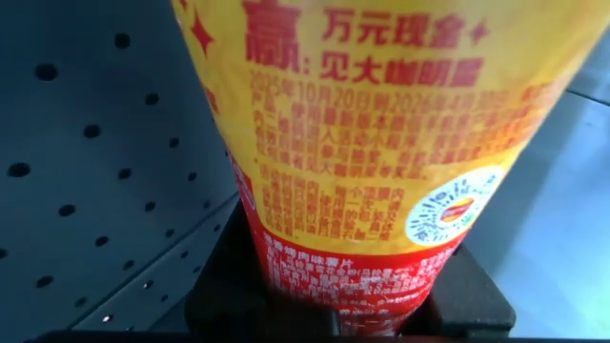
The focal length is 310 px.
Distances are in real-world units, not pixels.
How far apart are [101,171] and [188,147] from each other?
39 millimetres

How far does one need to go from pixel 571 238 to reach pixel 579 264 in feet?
0.076

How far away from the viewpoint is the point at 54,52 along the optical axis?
0.094 metres

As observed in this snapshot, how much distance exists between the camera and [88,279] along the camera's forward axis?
0.488 feet

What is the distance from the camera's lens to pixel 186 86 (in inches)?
5.30

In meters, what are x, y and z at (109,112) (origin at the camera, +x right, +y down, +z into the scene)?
(-0.073, -0.024, 0.115)

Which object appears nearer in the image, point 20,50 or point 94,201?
point 20,50

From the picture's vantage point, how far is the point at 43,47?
0.092 m

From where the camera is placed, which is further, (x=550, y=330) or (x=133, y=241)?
(x=550, y=330)

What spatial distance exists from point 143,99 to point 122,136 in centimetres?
1.7

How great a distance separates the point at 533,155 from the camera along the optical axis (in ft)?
1.028

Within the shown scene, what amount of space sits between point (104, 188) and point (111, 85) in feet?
0.146

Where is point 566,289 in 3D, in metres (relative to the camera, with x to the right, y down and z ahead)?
(0.190, 0.082, 0.224)

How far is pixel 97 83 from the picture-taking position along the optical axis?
107mm

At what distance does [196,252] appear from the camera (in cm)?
20.1

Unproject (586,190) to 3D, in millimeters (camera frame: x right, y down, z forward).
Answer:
(260, 13, 285)

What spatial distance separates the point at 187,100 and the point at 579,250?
304mm

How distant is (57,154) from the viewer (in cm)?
10.9

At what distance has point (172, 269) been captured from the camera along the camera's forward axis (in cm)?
19.2

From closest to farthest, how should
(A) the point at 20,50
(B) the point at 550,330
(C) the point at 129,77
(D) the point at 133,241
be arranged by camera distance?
(A) the point at 20,50 < (C) the point at 129,77 < (D) the point at 133,241 < (B) the point at 550,330

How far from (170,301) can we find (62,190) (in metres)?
0.119

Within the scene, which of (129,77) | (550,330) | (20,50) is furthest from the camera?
(550,330)

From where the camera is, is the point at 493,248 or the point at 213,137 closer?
the point at 213,137
